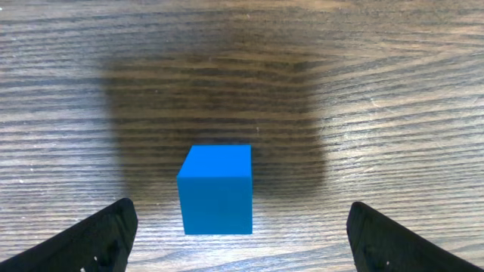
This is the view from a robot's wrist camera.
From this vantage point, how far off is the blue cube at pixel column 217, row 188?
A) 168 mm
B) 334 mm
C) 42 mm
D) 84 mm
D
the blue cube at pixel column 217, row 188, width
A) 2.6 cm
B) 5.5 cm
A
